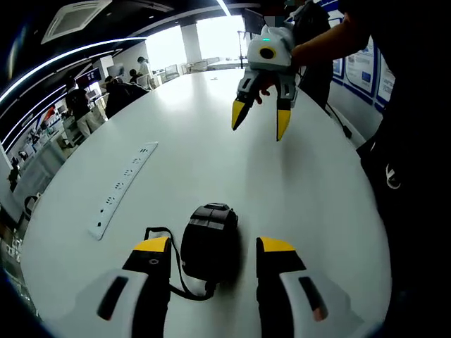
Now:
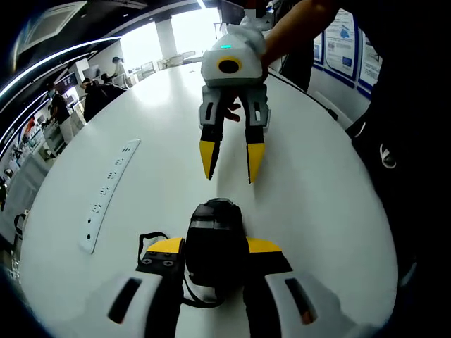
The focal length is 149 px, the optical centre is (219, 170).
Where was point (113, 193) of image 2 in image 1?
[127, 189]
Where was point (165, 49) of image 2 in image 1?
[190, 53]
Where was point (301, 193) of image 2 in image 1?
[301, 208]
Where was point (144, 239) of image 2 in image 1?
[150, 232]
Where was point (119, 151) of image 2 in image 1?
[137, 150]
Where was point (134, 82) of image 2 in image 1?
[158, 84]
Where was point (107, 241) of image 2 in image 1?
[116, 229]
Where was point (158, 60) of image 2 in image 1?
[182, 64]
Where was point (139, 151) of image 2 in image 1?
[157, 152]
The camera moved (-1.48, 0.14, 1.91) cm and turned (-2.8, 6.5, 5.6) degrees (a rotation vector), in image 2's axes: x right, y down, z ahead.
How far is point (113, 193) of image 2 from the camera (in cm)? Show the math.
Match in image 1: (127, 189)
Lens distortion: too large to triangulate
Estimated depth ~ 23.4 cm
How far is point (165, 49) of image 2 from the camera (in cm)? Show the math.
Match in image 1: (190, 53)
Lens distortion: too large to triangulate
Estimated depth ~ 368.2 cm
